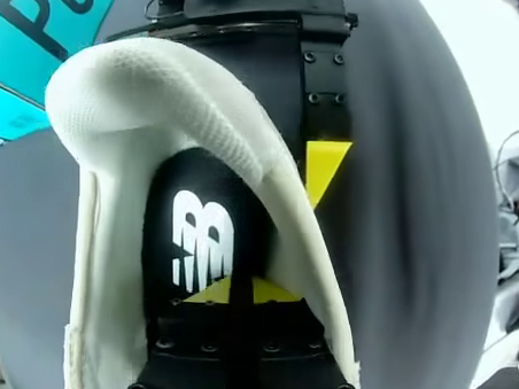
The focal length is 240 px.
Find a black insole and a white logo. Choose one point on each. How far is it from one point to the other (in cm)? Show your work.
Black insole: at (187, 240), depth: about 11.4 cm
White logo: at (212, 253), depth: about 11.5 cm
Offset across the image: about 1.4 cm
Depth offset = 11.5 - 11.4 = 0.1 cm
Straight-line distance = sqrt(offset across the image^2 + depth offset^2) = sqrt(1.4^2 + 0.1^2) = 1.4 cm
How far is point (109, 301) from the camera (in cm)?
7.2
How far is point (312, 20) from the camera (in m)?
0.085
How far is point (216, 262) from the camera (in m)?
0.115
